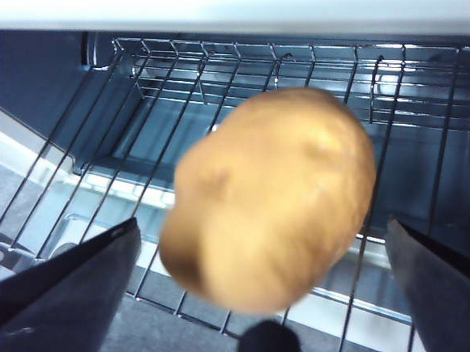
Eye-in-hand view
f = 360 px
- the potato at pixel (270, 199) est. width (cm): 7.1
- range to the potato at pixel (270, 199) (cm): 9.8
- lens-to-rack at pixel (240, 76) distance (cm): 27.7
